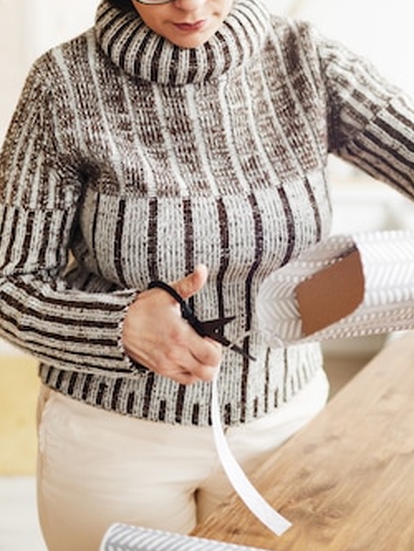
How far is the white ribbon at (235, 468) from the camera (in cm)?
99.0
